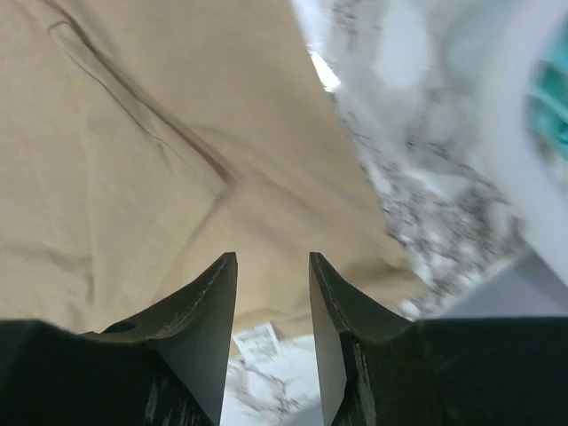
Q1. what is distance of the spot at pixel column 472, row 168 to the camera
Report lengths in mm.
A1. 218 mm

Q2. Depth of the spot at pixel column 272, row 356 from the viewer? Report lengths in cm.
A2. 28.2 cm

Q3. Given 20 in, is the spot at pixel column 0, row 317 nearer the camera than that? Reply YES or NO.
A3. YES

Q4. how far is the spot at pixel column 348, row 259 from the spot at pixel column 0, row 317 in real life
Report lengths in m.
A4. 0.243 m

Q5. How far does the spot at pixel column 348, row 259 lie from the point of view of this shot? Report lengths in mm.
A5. 243 mm

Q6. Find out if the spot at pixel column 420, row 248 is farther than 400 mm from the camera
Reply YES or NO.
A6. NO

